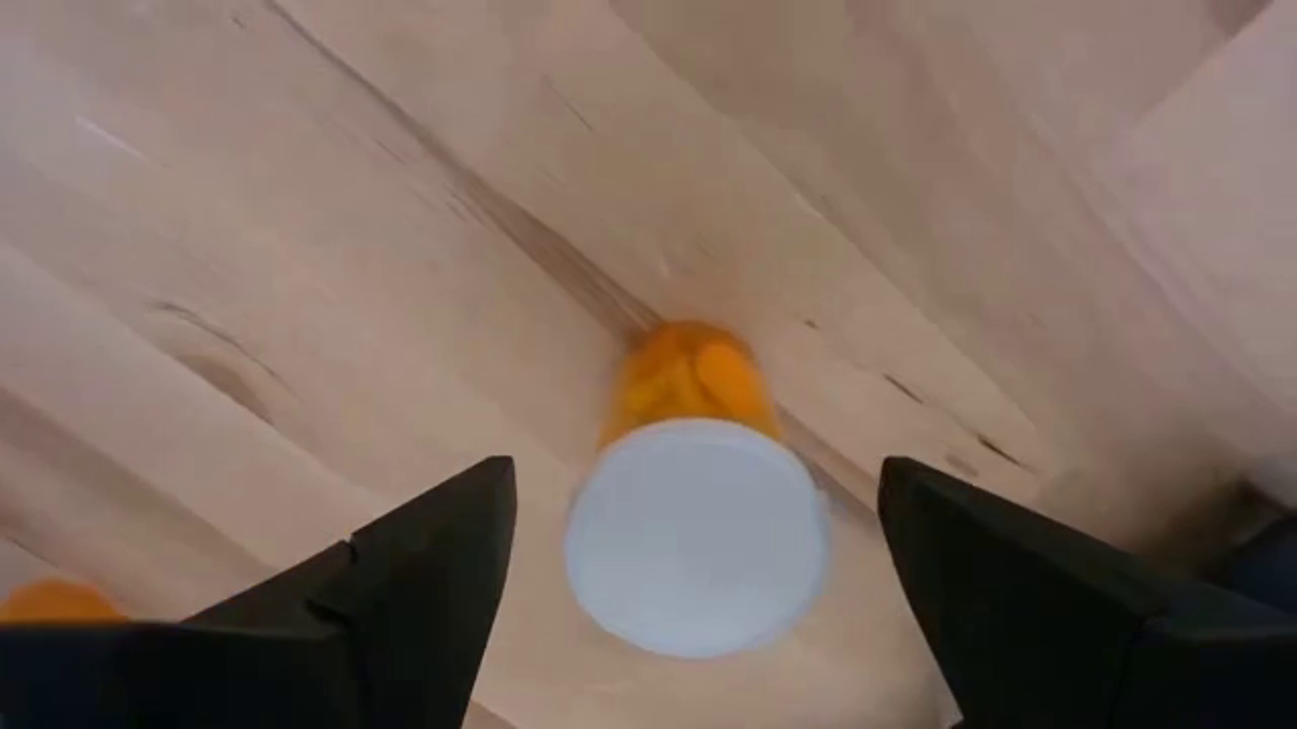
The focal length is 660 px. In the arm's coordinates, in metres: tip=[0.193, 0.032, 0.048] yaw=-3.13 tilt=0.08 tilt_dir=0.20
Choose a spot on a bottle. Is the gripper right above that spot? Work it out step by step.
Bottle: pixel (696, 521)
Spot straight below the gripper: (706, 480)
Gap right in the image ≈ -0.001 m
Gap up in the image ≈ -0.008 m
Image right, in the arm's axes = (cos(yaw), sin(yaw)) = (cos(-3.13), sin(-3.13)) = (-1.000, -0.012)
Image up, in the arm's axes = (-sin(yaw), cos(yaw)) = (0.012, -1.000)
Move = gap right × image right + gap up × image up = -0.001 × (-1.000, -0.012) + (-0.008) × (0.012, -1.000) = (0.001, 0.008) m
New position = tip + move = (0.193, 0.032) + (0.001, 0.008) = (0.194, 0.040) m
Distance to move = √(0.001² + 0.008²) = 0.008 m
Lined up (within 0.02 m)? 0.008 < 0.02, so yes
